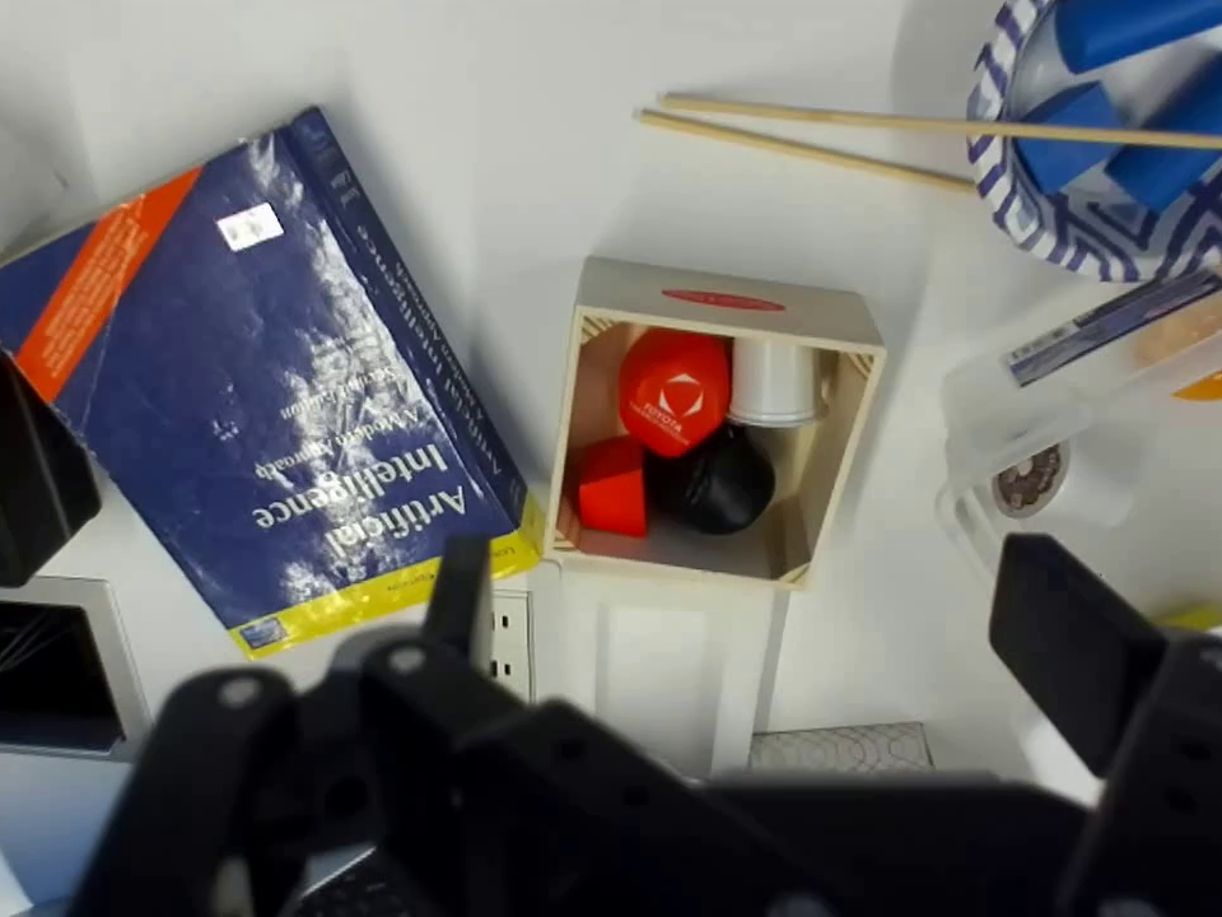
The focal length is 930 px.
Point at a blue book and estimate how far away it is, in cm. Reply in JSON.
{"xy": [241, 394], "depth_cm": 43.6}
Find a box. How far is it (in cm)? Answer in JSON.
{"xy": [621, 283], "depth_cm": 41.1}
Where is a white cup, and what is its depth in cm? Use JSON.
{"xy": [777, 378], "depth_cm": 42.0}
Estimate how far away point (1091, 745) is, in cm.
13.2
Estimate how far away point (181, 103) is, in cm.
40.8
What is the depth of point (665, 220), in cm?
42.6
